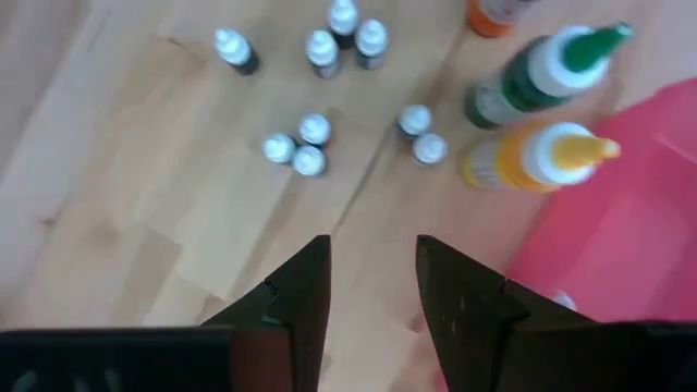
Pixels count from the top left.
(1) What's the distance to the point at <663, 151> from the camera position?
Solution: Roughly 9.7in from the viewpoint.
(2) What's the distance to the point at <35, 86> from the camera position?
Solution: Roughly 9.6in from the viewpoint.
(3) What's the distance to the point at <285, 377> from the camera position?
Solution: Roughly 2.1in from the viewpoint.
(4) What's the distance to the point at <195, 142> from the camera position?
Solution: Roughly 9.7in from the viewpoint.
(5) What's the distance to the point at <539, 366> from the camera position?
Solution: Roughly 2.1in from the viewpoint.
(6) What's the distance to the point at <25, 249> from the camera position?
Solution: Roughly 9.8in from the viewpoint.
